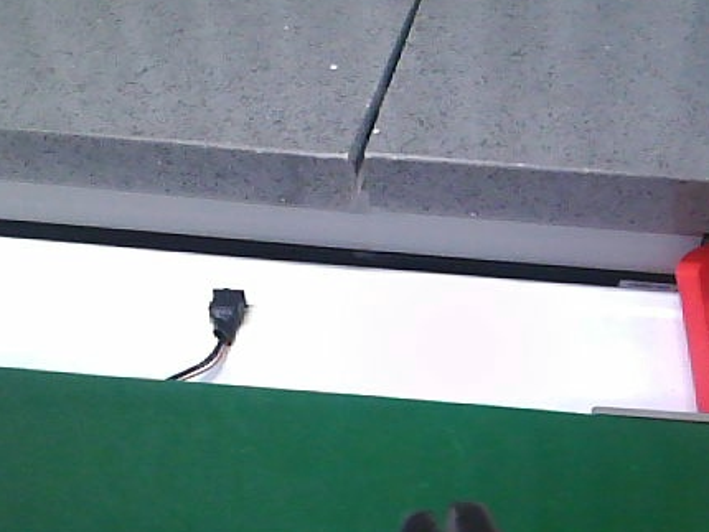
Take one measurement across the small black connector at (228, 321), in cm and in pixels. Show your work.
Actual size ≈ 3.8 cm
Opposite edges: (228, 289), (228, 345)
Size in pixels = 345 - 289 = 56 px
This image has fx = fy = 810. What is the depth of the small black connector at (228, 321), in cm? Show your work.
Distance from the camera = focal length · actual size / size in pixels = 810 · 3.8 / 56 = 55.0 cm
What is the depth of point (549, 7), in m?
0.635
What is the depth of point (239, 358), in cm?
50.6
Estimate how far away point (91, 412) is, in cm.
38.5
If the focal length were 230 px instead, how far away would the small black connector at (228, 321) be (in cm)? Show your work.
Distance from the camera = focal length · actual size / size in pixels = 230 · 3.8 / 56 = 15.6 cm
